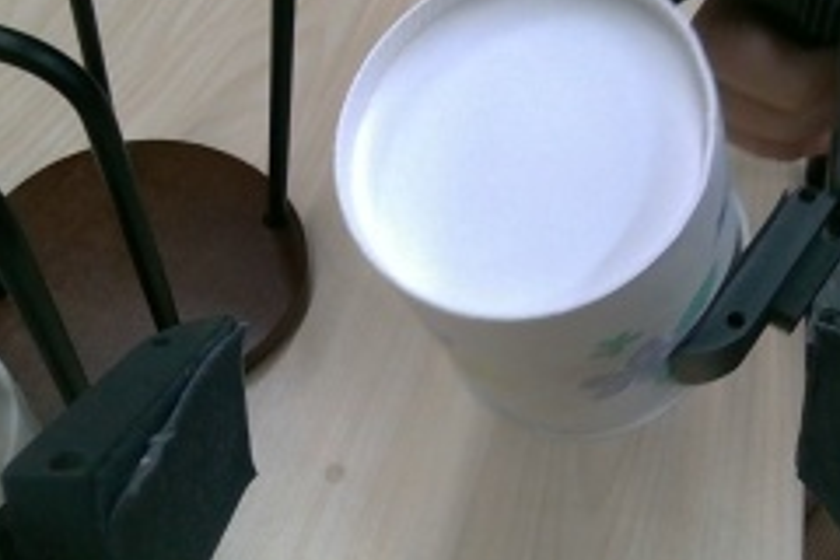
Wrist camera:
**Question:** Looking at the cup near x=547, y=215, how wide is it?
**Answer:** Roughly 49 millimetres.

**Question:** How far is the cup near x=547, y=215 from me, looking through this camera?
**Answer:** Roughly 104 millimetres.

